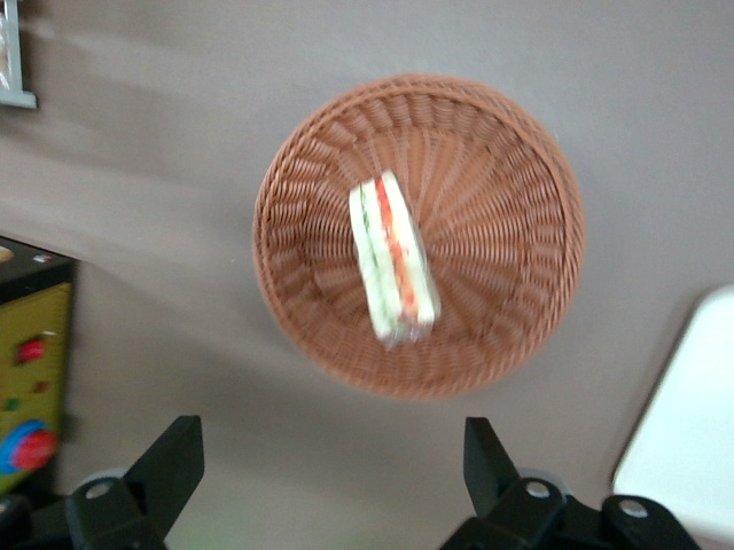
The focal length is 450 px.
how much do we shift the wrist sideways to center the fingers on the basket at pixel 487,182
12.3 cm right
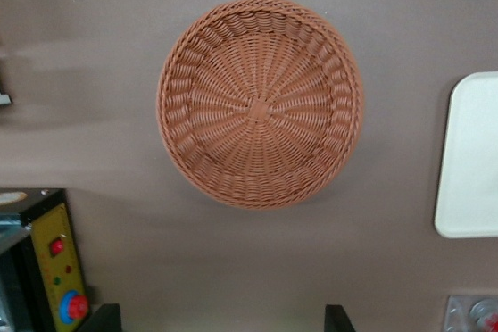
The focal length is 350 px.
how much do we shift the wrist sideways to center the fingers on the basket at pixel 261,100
3.0 cm right
